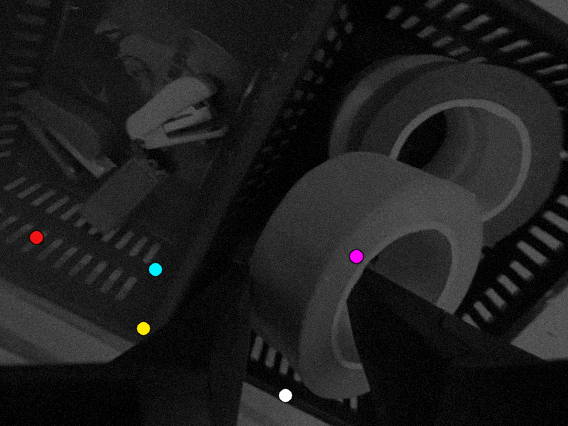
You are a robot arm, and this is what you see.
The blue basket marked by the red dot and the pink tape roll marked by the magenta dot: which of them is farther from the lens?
blue basket
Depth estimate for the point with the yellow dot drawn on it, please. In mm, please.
148
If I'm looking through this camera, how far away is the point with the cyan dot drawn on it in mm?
173
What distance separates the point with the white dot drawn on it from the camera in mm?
154
